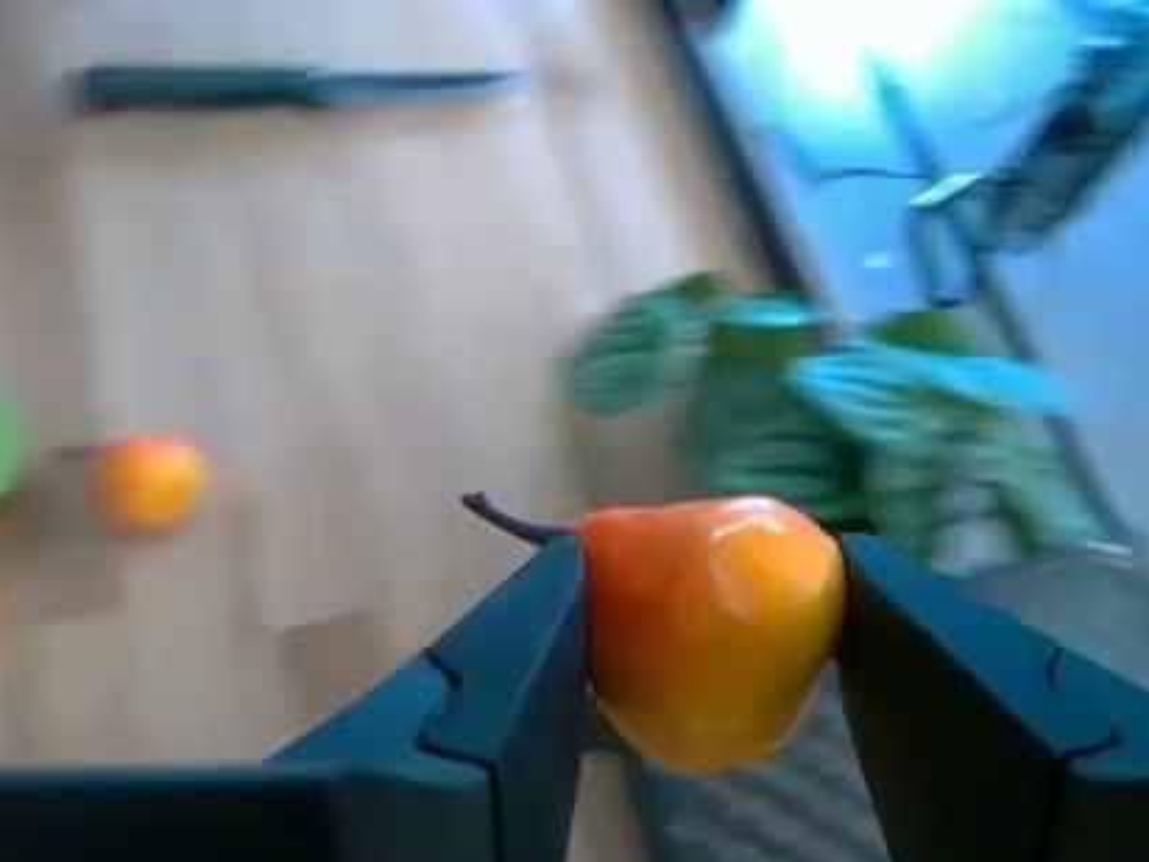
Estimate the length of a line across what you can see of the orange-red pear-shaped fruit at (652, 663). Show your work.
True span ~ 2.7 cm
Endpoints: (651, 759), (654, 506)
Span in the image = sqrt((654 - 651)**2 + (759 - 506)**2) = 253 px
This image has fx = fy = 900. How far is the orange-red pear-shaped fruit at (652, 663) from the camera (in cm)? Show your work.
Depth = focal length * true span / span in the image = 900 * 2.7 / 253 = 9.6 cm
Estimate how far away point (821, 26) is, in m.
2.162
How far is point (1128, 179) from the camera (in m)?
2.410
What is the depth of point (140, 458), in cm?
30.8
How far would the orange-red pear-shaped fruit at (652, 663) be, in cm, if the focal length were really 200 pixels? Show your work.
Depth = focal length * true span / span in the image = 200 * 2.7 / 253 = 2.1 cm
